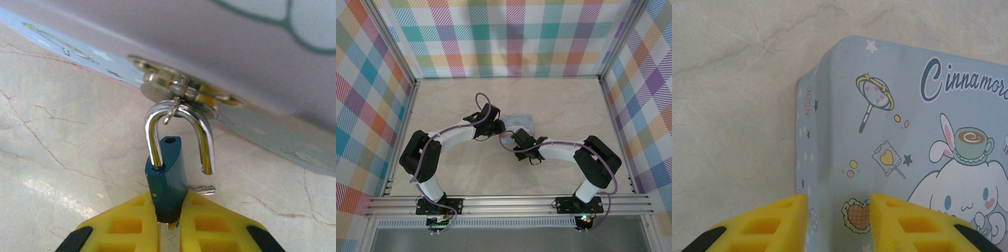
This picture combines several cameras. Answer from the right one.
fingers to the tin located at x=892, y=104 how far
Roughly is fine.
5 centimeters
